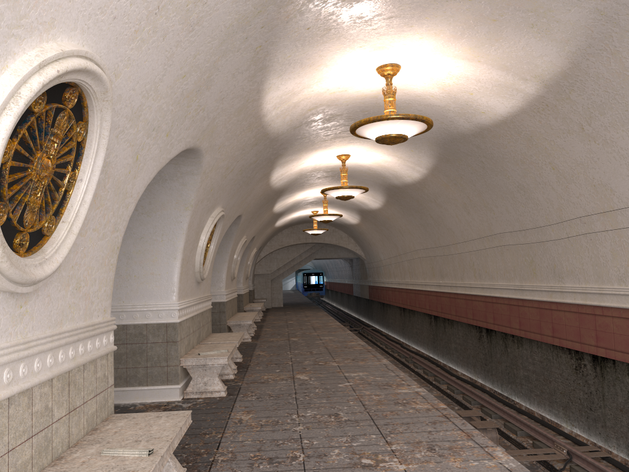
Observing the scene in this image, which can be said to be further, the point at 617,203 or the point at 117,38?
the point at 617,203

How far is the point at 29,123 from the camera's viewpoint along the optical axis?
2439 millimetres

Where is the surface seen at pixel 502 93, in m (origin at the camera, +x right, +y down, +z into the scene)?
(2.32, -1.76, 6.72)

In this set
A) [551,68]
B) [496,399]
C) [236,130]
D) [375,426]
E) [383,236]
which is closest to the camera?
[375,426]

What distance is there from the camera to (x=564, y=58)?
18.0ft

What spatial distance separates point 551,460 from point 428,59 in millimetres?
5387

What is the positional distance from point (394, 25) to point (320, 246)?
22050 millimetres

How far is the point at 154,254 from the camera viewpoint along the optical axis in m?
6.93

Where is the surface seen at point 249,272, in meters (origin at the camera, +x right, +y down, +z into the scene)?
(-2.52, 1.41, 20.94)

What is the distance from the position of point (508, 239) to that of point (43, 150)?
342 inches

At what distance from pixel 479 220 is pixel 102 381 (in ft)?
27.7

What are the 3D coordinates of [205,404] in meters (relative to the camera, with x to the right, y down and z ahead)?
(-1.32, 2.04, 6.60)

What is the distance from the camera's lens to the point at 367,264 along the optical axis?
2614cm

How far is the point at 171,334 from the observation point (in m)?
6.91

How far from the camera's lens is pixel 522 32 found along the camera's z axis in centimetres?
539

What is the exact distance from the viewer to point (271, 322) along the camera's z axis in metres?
18.4

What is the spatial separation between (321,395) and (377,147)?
5463 mm

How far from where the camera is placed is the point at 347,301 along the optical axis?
119 ft

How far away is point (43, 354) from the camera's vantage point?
301cm

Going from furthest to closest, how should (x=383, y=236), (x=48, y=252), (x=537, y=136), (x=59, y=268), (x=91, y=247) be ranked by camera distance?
(x=383, y=236) > (x=537, y=136) > (x=91, y=247) > (x=59, y=268) > (x=48, y=252)

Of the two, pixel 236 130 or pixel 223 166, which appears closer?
pixel 236 130

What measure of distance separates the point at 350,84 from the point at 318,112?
0.96 m

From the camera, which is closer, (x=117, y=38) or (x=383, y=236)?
(x=117, y=38)
